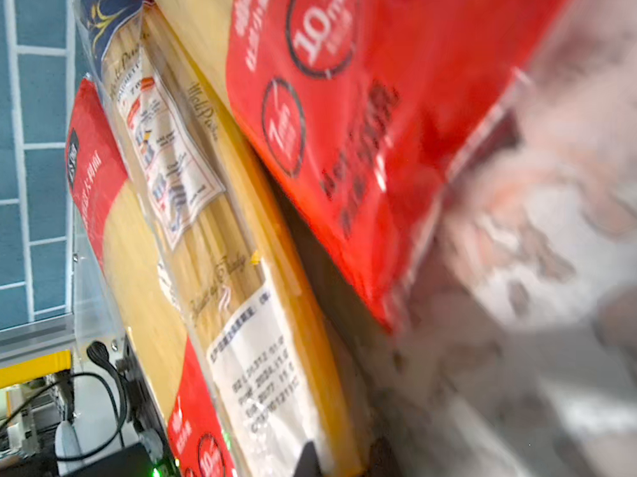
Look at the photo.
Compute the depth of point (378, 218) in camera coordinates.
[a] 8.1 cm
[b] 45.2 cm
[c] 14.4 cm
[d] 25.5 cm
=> a
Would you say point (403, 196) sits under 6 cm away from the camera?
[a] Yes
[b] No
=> b
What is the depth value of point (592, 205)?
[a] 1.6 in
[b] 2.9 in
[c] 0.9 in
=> b
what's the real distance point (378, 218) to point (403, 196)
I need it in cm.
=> 0.6 cm
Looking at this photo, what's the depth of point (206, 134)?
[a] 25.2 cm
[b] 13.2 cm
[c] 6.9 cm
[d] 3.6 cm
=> b
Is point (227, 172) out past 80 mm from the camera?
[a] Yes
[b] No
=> a
